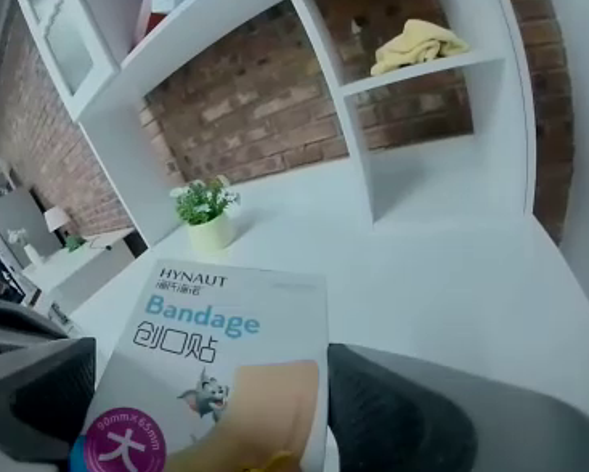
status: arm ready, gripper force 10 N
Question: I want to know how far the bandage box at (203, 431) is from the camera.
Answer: 6.2 cm.

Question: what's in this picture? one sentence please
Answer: a gripper is holding a box of bandages in front of a white desk with shelves, with a small potted plant on it and a brick wall behind.

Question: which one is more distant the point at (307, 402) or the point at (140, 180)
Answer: The point at (140, 180).

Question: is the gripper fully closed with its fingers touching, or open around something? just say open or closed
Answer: open

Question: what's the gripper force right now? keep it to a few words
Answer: 10 N

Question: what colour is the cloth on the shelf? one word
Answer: yellow

